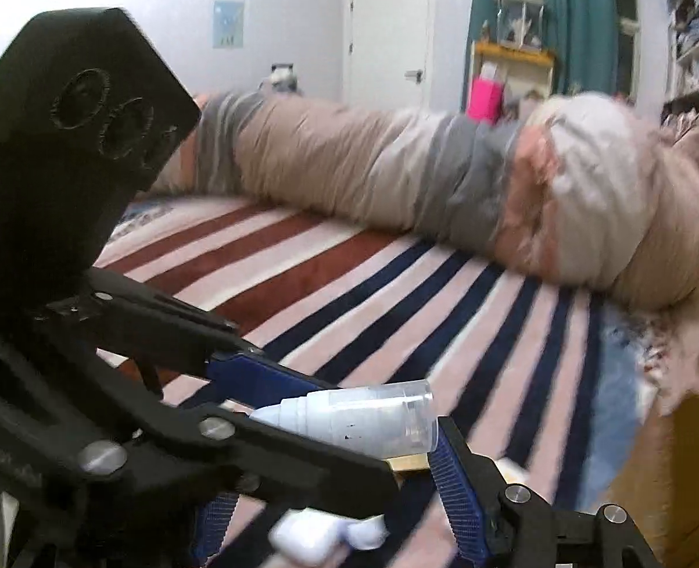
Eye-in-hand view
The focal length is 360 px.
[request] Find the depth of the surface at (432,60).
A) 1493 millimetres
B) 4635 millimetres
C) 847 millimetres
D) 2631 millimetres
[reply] D) 2631 millimetres
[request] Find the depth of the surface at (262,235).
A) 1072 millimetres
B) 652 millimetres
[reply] B) 652 millimetres
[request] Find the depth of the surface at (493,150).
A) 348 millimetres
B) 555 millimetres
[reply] B) 555 millimetres
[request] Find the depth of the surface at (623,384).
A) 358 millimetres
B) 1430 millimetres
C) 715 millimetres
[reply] A) 358 millimetres
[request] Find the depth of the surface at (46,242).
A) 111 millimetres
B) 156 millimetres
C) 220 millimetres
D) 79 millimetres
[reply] D) 79 millimetres
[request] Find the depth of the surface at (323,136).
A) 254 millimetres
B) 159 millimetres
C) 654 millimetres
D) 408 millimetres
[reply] C) 654 millimetres
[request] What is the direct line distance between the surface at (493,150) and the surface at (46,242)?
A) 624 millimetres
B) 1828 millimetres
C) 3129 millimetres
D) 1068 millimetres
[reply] A) 624 millimetres
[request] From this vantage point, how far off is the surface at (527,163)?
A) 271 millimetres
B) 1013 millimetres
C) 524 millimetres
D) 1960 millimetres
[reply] C) 524 millimetres
